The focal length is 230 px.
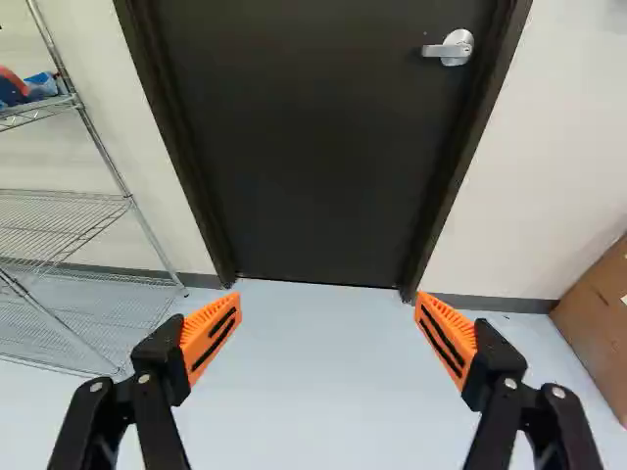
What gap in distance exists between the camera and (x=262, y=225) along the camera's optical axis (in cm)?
104.4

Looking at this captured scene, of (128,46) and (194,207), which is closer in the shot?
(128,46)

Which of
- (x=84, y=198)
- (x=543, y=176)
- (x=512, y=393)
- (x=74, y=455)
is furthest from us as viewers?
(x=84, y=198)

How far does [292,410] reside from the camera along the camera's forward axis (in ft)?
2.585

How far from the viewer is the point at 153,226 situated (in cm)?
104.9

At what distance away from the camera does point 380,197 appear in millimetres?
905

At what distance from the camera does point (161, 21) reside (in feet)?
2.021

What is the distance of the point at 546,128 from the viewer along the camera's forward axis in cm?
67.6

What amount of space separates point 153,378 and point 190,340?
0.024 metres

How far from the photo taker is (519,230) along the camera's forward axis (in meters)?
0.895

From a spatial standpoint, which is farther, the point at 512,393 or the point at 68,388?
the point at 68,388

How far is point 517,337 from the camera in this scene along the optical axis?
1.033 metres

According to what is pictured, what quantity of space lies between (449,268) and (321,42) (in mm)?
963

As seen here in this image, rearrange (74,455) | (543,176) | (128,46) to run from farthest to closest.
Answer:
(543,176)
(128,46)
(74,455)

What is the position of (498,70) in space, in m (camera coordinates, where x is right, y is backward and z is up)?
(0.438, -0.564, 0.435)

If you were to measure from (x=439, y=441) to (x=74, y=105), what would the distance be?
59.31 inches

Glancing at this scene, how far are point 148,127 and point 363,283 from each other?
1.101 meters

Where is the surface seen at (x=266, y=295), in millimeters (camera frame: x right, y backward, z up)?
(-271, -1159, -249)

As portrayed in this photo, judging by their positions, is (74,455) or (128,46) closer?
(74,455)

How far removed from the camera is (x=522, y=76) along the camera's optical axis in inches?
24.01

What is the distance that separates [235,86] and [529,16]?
79.3cm

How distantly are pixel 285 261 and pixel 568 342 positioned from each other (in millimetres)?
1341

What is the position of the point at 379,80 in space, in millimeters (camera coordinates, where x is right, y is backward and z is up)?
(168, -670, 476)
